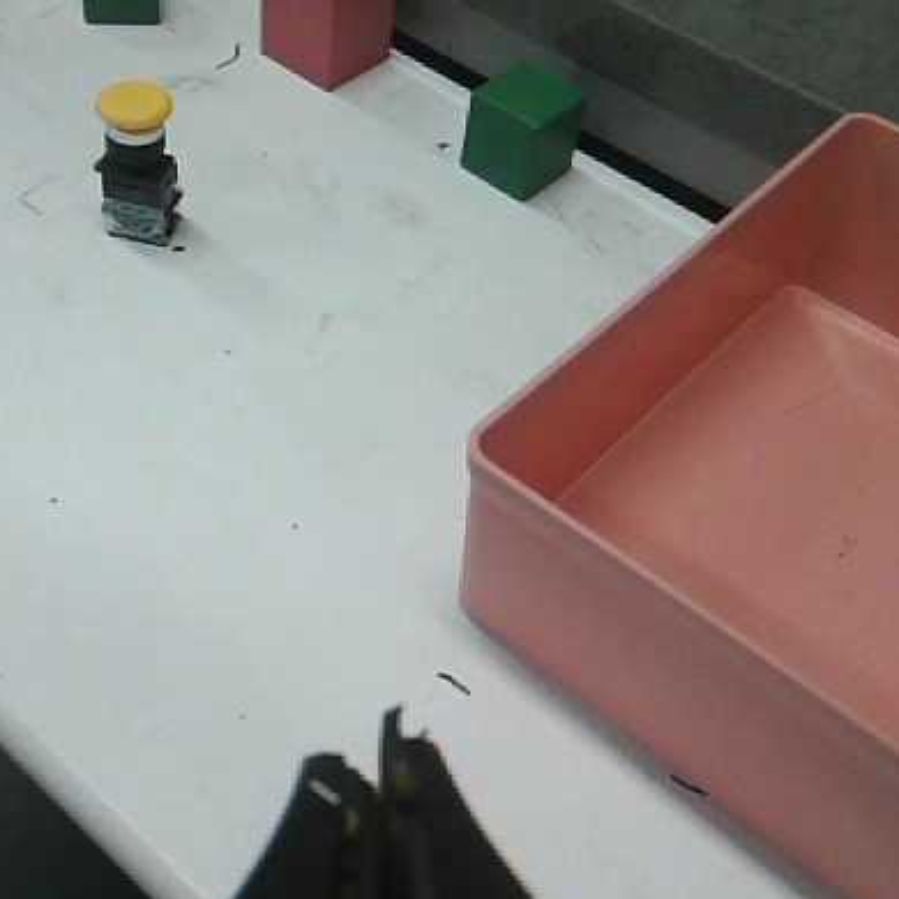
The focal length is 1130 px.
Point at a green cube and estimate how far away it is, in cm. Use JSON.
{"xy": [526, 116], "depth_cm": 62.5}
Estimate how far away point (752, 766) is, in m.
0.401
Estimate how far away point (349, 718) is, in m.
0.450
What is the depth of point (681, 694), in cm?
40.4
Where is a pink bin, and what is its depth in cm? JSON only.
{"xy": [782, 519], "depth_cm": 52.2}
